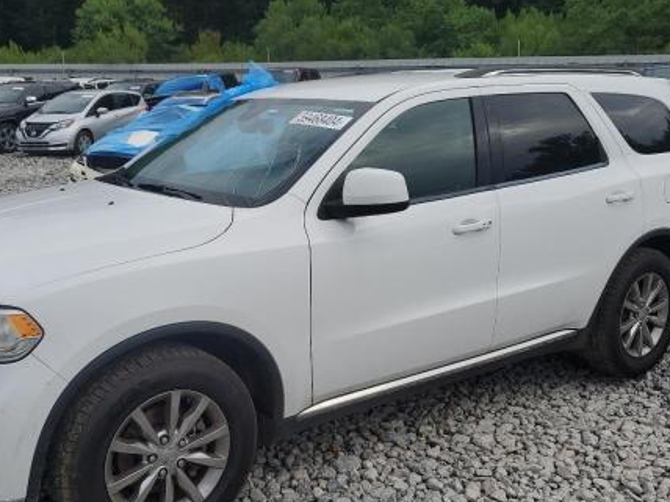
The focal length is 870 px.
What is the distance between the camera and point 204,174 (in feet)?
12.8

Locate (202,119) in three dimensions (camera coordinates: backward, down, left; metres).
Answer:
(-4.56, -0.69, 0.70)

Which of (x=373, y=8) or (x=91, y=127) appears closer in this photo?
(x=91, y=127)

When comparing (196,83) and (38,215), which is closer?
(38,215)

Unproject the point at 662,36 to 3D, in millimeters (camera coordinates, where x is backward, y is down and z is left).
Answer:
(-31242, -7423, -11342)

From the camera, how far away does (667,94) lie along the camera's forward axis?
5.16 metres

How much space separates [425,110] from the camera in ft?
13.0

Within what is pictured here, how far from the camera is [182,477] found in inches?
126

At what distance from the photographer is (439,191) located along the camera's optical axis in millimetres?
3905

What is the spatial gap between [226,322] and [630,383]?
2783 millimetres

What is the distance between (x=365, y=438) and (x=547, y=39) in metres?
32.8

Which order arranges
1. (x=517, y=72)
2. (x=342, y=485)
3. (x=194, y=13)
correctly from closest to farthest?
(x=342, y=485) → (x=517, y=72) → (x=194, y=13)

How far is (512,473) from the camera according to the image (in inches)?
156

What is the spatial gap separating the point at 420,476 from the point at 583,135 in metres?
1.97

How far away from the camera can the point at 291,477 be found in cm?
389

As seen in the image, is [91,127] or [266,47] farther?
[266,47]

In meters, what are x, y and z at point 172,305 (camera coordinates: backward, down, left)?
(-3.04, 0.19, 0.57)

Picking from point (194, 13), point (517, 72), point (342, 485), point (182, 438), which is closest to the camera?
point (182, 438)

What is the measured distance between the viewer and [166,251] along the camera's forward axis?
3.10m

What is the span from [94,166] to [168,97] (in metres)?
8.61

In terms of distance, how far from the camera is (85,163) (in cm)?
1051

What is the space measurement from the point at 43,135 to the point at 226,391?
14.8 m

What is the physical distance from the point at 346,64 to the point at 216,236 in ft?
96.4
